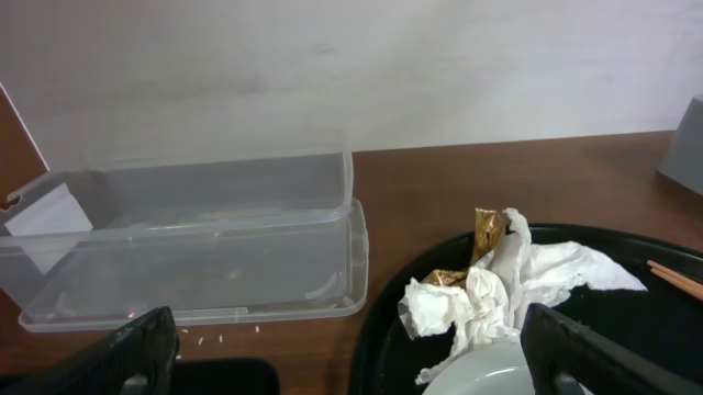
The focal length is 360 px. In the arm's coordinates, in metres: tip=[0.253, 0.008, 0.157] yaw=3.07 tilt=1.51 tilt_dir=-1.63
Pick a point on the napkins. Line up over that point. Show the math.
Napkins: pixel (494, 286)
Spot straight below the gripper: below the picture
Error right in the picture ≈ 0.102 m
Error up in the picture ≈ 0.142 m
Picture right, in the arm's axes = (cos(yaw), sin(yaw)) = (cos(3.07), sin(3.07)) = (-0.997, 0.072)
Picture up, in the arm's axes = (-sin(yaw), cos(yaw)) = (-0.072, -0.997)
Move = error right · picture right + error up · picture up = 0.102 · (-0.997, 0.072) + 0.142 · (-0.072, -0.997) = (-0.112, -0.134) m
Goal = tip + move = (0.253, 0.008) + (-0.112, -0.134) = (0.141, -0.126) m
Distance to move = √((-0.112)² + (-0.134)²) = 0.175 m
Lined up already (within 0.02 m)? 0.175 ≥ 0.02, so no
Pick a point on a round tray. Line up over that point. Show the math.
Round tray: pixel (625, 318)
Spot straight below the gripper: below the picture
Error right in the picture ≈ 0.209 m
Error up in the picture ≈ 0.134 m
Picture right, in the arm's axes = (cos(yaw), sin(yaw)) = (cos(3.07), sin(3.07)) = (-0.997, 0.072)
Picture up, in the arm's axes = (-sin(yaw), cos(yaw)) = (-0.072, -0.997)
Move = error right · picture right + error up · picture up = 0.209 · (-0.997, 0.072) + 0.134 · (-0.072, -0.997) = (-0.218, -0.119) m
Goal = tip + move = (0.253, 0.008) + (-0.218, -0.119) = (0.035, -0.111) m
Distance to move = √((-0.218)² + (-0.119)²) = 0.248 m
Lined up already (within 0.02 m)? 0.248 ≥ 0.02, so no
